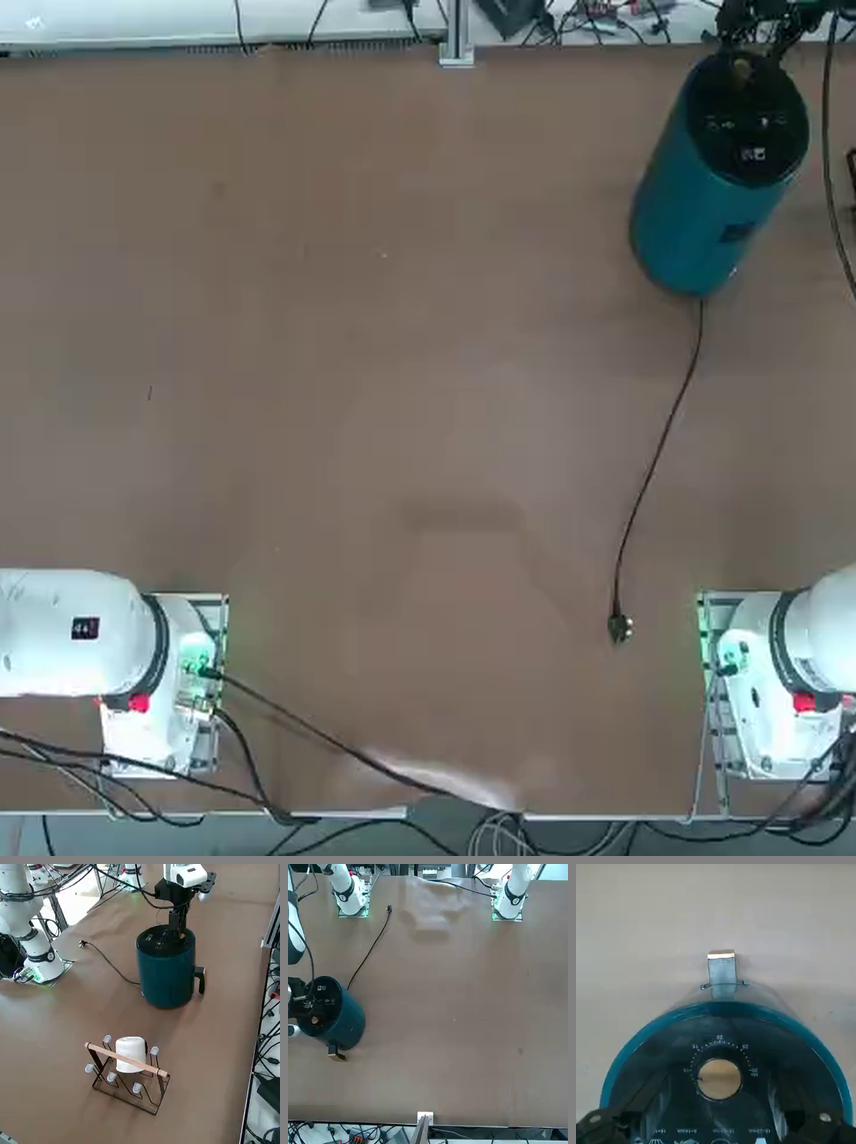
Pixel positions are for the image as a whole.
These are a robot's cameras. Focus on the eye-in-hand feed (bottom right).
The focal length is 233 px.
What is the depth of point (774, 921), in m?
0.415
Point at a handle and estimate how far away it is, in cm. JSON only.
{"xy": [721, 968], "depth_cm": 29.5}
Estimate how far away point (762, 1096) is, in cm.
18.3
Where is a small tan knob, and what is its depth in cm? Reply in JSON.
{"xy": [717, 1079], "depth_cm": 16.0}
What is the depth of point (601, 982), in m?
0.438
